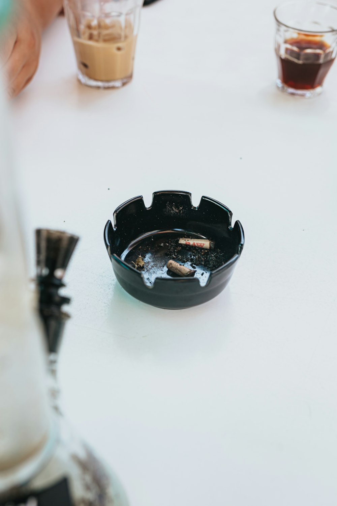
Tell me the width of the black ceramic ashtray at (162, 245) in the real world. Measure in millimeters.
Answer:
99 mm.
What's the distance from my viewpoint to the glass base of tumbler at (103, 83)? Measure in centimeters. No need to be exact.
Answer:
78 cm.
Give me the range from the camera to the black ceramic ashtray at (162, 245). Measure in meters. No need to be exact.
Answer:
0.58 m.
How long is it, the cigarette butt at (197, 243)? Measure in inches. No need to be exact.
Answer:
1 in.
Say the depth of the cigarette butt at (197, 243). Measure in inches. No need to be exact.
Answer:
23 in.
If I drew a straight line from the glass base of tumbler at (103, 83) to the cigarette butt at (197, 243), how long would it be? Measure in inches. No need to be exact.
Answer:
11 in.
